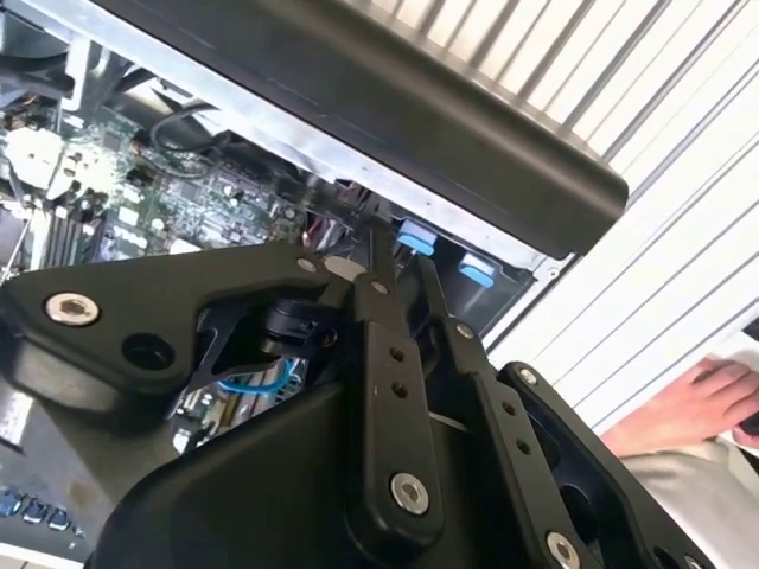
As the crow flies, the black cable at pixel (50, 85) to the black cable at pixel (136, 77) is 3.4 cm.
